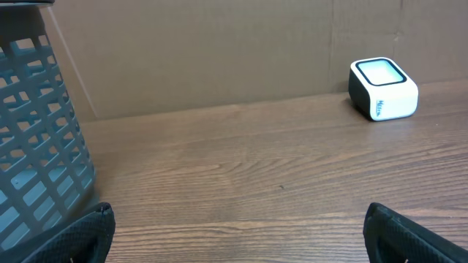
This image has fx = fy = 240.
Question: fingertips—the grey basket @ (47, 175) distance?
(A) 148.4 cm
(B) 49.3 cm
(C) 85.6 cm
(D) 28.5 cm
Answer: D

